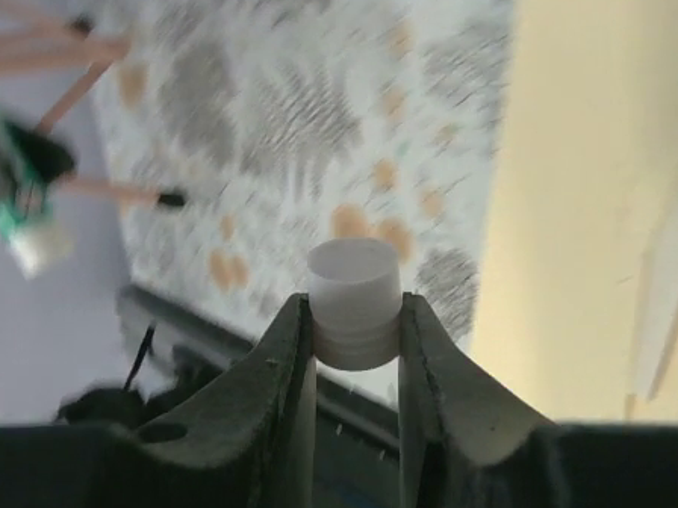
Q: Looking at this photo, what's the depth of the spot at (x=174, y=126)? A rough figure will do.
A: 59 cm
Q: Which of these two is further from the camera: the spot at (x=40, y=411), the spot at (x=618, y=248)?
A: The spot at (x=40, y=411)
Q: Could you check if the spot at (x=536, y=253) is closer to the camera than 20 cm? Write 1 for yes and 0 for no.
A: 0
Q: Could you estimate how far the spot at (x=321, y=44) is from the camera? A rough figure will do.
A: 39 cm
Q: Quick one: depth of the spot at (x=536, y=319)? A rough figure will do.
A: 31 cm
